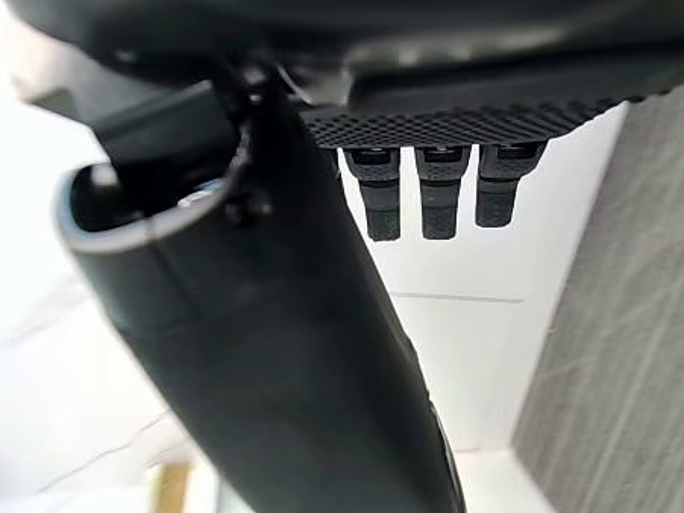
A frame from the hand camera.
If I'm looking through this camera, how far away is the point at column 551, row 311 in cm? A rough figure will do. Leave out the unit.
103

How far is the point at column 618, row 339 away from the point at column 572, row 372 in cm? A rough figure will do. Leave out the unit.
16

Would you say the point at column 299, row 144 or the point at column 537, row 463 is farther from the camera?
point at column 537, row 463

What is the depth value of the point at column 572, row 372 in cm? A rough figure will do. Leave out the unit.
99

